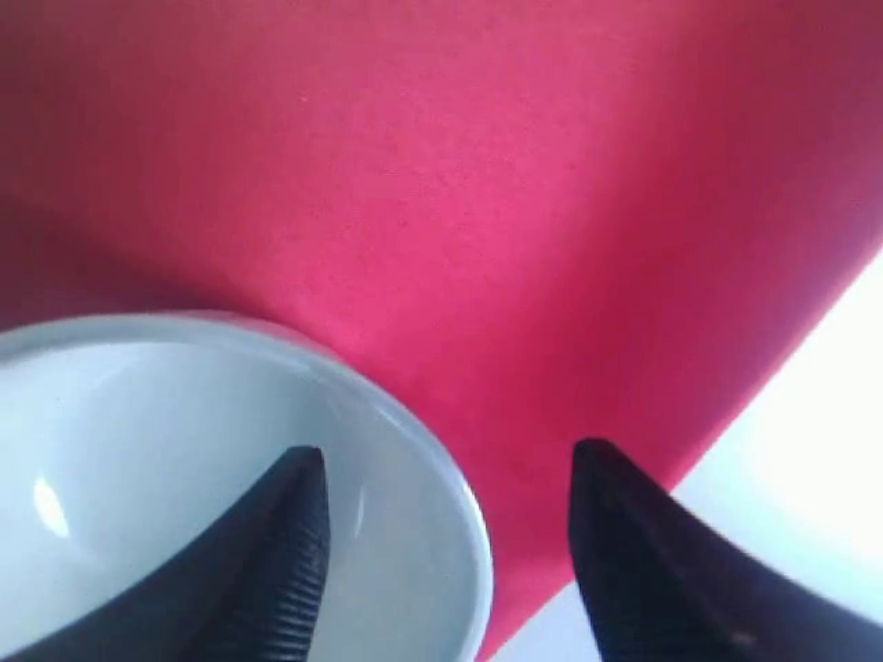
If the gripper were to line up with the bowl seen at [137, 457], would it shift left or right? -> left
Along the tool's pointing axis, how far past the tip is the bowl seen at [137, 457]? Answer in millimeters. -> 47
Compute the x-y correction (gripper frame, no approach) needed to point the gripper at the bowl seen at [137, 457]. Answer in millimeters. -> 76 to the left / 22 down
